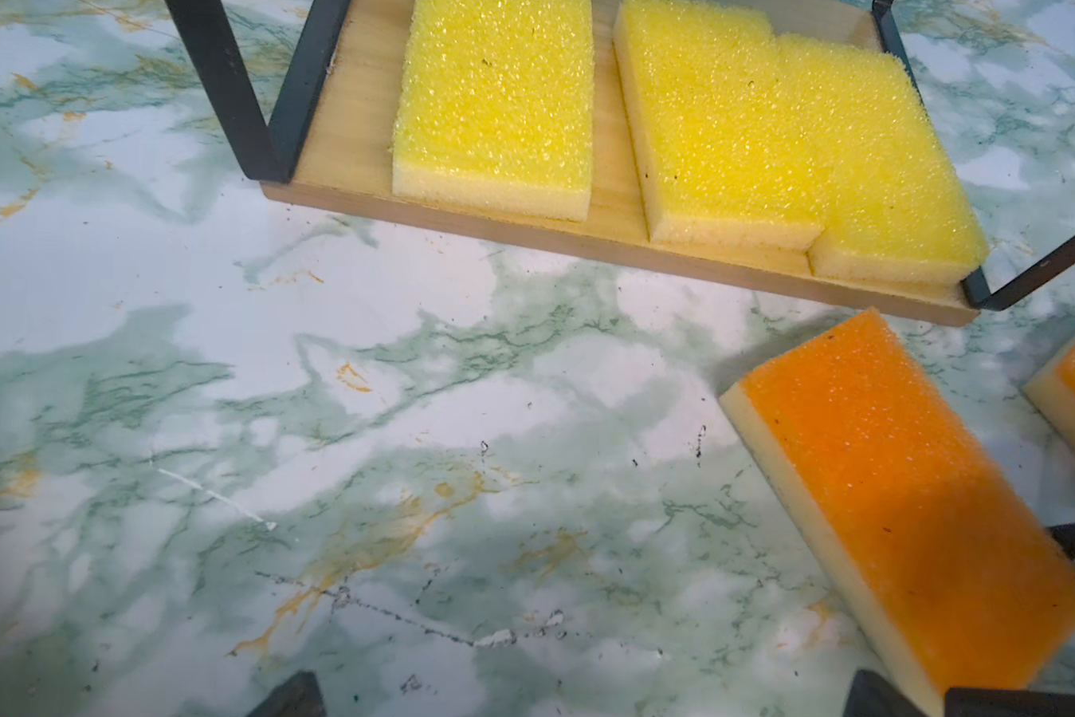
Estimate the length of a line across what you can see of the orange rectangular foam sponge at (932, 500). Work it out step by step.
True span ≈ 7.1 cm
Edges: (824, 569), (994, 462)
Span in the image = √((994 - 824)² + (569 - 462)²) = 201 px
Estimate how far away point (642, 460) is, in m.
0.183
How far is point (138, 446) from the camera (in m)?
0.151
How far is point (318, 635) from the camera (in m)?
0.142
